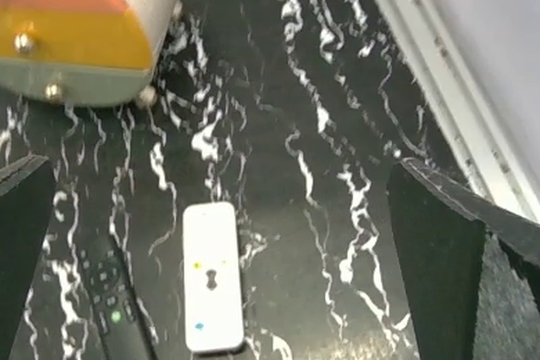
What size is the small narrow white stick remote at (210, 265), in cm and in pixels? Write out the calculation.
Real size ≈ 13.1 cm
Opposite edges: (206, 204), (216, 351)
Apparent size = √((216 - 206)² + (351 - 204)²) = 147 px
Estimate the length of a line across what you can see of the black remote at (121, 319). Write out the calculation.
Real size ≈ 4.1 cm
Opposite edges: (97, 327), (140, 313)
Apparent size = √((140 - 97)² + (327 - 313)²) = 45 px
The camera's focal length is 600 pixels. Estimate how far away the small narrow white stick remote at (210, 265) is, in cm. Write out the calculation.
Distance from the camera = focal length × real size / apparent size = 600 × 13.1 / 147 = 53.5 cm
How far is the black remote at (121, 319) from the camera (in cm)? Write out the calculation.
Distance from the camera = focal length × real size / apparent size = 600 × 4.1 / 45 = 54.7 cm
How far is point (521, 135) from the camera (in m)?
0.599
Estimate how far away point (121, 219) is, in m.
0.597
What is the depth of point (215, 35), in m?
0.712
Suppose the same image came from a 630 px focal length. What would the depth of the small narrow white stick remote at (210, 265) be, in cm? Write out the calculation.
Distance from the camera = focal length × real size / apparent size = 630 × 13.1 / 147 = 56.1 cm
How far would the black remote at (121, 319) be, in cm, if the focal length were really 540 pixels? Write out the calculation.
Distance from the camera = focal length × real size / apparent size = 540 × 4.1 / 45 = 49.2 cm
